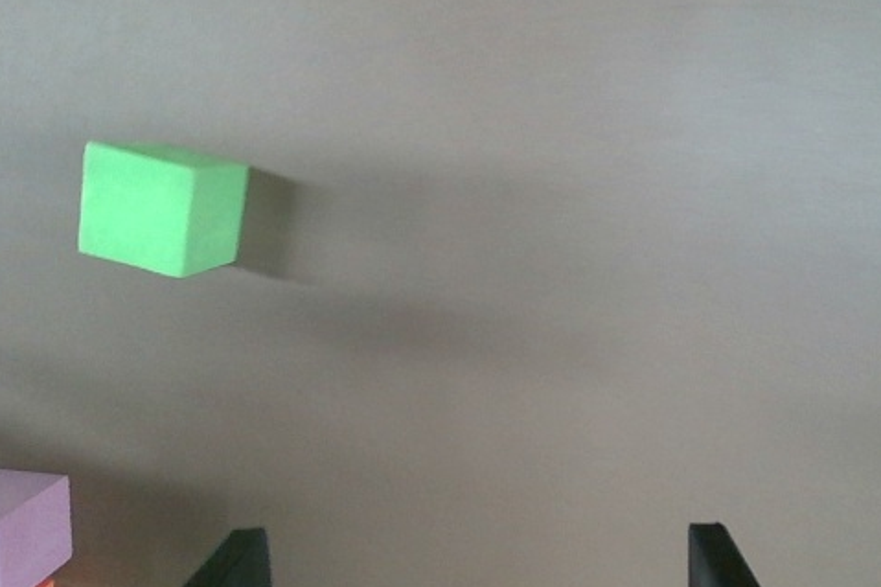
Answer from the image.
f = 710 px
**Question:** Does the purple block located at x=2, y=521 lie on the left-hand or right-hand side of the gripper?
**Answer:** Left.

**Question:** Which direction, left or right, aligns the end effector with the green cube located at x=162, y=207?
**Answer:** Left.

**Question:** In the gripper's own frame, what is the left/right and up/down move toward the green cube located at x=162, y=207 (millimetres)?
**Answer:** Left by 174 mm and up by 71 mm.

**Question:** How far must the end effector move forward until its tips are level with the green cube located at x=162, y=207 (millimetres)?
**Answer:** 209 mm.

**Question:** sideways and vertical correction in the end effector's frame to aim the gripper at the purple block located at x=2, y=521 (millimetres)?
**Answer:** Left by 295 mm and down by 113 mm.

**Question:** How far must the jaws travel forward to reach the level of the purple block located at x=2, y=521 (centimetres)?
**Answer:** 24.1 cm.

